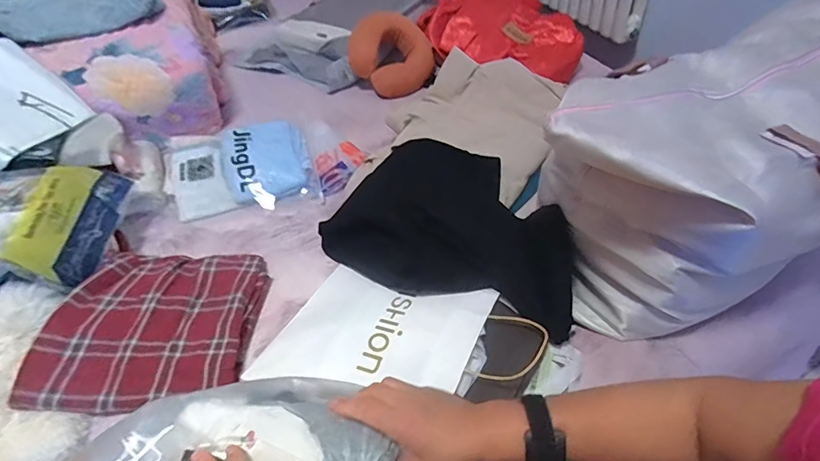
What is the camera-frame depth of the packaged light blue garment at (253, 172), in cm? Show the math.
Edges: (169, 183), (311, 157)
True size across the view ≈ 30.6 cm
Apparent size = √((311 - 169)² + (183 - 157)²) = 144 px
Focal length ≈ 450 px
Distance from the camera = focal length · true size / apparent size = 450 · 30.6 / 144 = 95.6 cm
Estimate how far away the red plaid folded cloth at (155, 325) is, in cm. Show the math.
Edges: (9, 404), (263, 260)
True size across the view ≈ 45.6 cm
Apparent size = √((263 - 9)² + (404 - 260)²) = 292 px
Distance from the camera = focal length · true size / apparent size = 450 · 45.6 / 292 = 70.3 cm
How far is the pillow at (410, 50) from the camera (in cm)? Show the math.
Edges: (347, 55), (435, 55)
True size across the view ≈ 25.2 cm
Apparent size = 435 - 347 = 88 px
Distance from the camera = focal length · true size / apparent size = 450 · 25.2 / 88 = 128.9 cm
